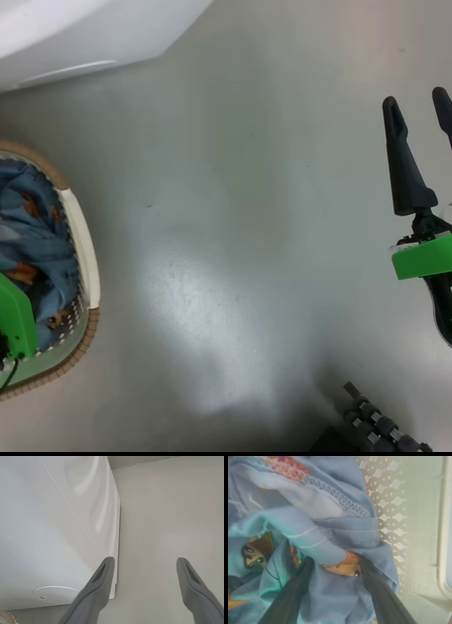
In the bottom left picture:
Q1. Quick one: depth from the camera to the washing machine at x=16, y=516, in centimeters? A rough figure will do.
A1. Around 19 centimeters.

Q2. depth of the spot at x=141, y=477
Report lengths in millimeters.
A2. Estimated at 763 millimeters.

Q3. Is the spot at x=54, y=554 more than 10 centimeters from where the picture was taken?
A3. Yes.

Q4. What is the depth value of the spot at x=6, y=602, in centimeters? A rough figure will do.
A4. About 42 centimeters from the camera.

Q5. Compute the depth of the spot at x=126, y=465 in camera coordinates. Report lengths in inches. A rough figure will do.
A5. The camera is 34 inches from the spot at x=126, y=465.

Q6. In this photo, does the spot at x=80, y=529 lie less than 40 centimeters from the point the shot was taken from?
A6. Yes.

